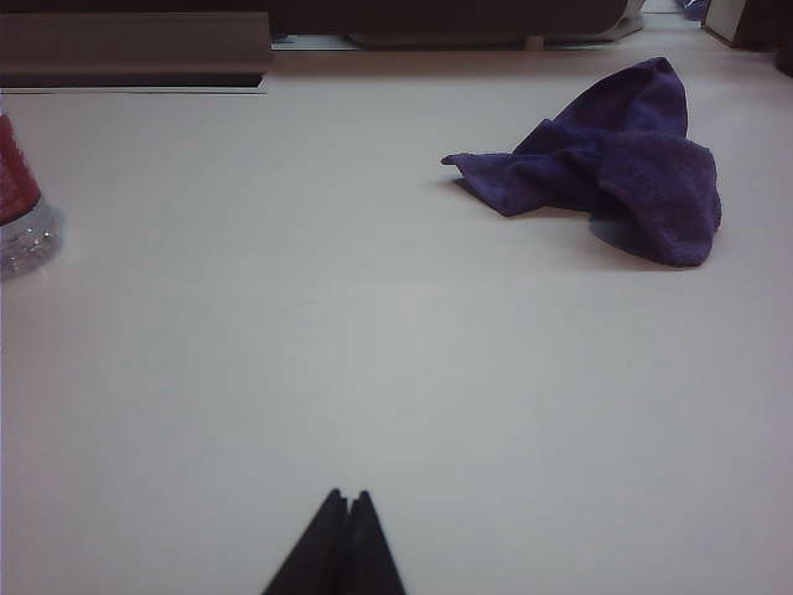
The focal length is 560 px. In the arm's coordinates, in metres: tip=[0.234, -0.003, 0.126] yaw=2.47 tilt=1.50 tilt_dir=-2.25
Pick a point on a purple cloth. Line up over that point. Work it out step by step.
Purple cloth: at (615, 167)
Where the gripper would land: below the picture
Gap right in the picture: about 0.136 m
Gap up in the picture: about 0.278 m
Picture right, in the arm's axes = (cos(yaw), sin(yaw)) = (cos(2.47), sin(2.47)) = (-0.783, 0.622)
Picture up, in the arm's axes = (-sin(yaw), cos(yaw)) = (-0.622, -0.783)
Move = gap right * picture right + gap up * picture up = 0.136 * (-0.783, 0.622) + 0.278 * (-0.622, -0.783) = (-0.279, -0.133) m
New position = tip + move = (0.234, -0.003) + (-0.279, -0.133) = (-0.045, -0.136) m
Distance to move = sqrt((-0.279)^2 + (-0.133)^2) = 0.309 m
Lined up to begin with (within 0.02 m)? 0.309 >= 0.02, so no
